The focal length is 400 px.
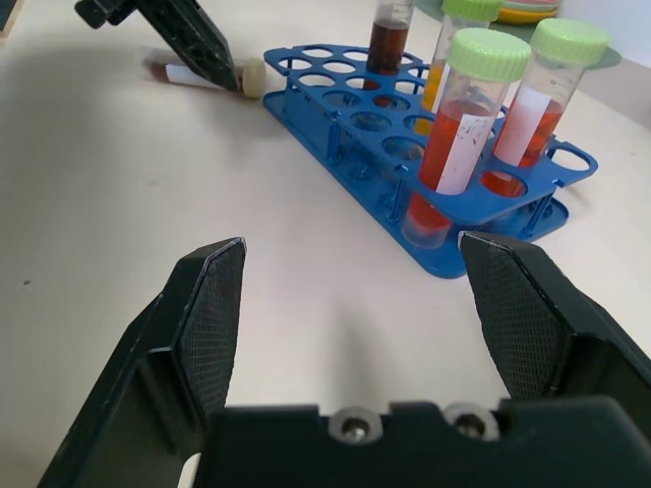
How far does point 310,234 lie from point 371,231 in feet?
0.121

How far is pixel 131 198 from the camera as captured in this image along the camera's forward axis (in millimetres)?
234

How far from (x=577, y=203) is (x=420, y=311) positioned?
16.4 cm

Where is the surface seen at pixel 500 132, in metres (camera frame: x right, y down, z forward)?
(0.104, -0.064, 0.233)

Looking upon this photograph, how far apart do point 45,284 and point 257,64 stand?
0.788 ft

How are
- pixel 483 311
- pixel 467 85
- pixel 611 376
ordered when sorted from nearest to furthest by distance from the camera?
1. pixel 611 376
2. pixel 483 311
3. pixel 467 85

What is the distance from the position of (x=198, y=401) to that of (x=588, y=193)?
31.3 centimetres

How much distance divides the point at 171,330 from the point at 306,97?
0.257 m

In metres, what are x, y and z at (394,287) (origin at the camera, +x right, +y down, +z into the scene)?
(0.037, 0.023, 0.207)

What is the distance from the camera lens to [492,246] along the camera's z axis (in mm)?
85

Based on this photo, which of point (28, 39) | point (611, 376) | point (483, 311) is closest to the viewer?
point (611, 376)

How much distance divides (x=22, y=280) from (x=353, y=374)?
160 millimetres

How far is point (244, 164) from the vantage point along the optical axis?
0.271 metres

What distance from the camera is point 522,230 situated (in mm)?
247

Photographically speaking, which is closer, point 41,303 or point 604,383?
point 604,383

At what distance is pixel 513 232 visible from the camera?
0.807ft

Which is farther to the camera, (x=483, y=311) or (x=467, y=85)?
(x=467, y=85)

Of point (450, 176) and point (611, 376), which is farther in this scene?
point (450, 176)

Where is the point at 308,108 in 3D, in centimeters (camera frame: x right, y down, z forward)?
(-0.9, -9.9, 29.6)

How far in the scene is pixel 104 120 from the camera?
0.292m

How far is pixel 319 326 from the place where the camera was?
18.4 centimetres

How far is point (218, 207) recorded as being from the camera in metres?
0.237

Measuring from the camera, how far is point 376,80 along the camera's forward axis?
31.0 centimetres
